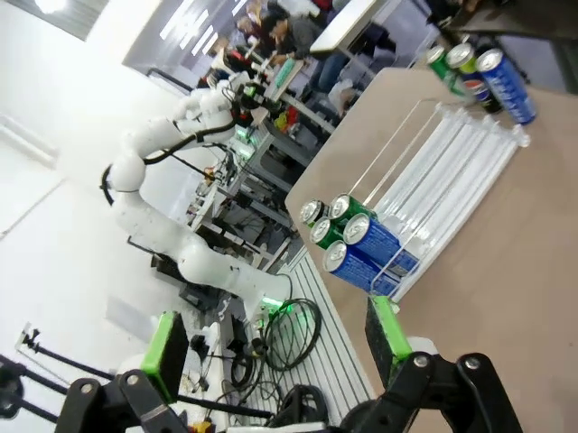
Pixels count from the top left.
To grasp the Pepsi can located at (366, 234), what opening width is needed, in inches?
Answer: Close to 1.9 in.
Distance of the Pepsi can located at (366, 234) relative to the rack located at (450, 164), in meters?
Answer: It's about 0.247 m.
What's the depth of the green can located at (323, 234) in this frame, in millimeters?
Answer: The green can located at (323, 234) sits about 551 mm away.
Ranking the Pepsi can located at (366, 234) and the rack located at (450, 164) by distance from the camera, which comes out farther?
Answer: I think the rack.
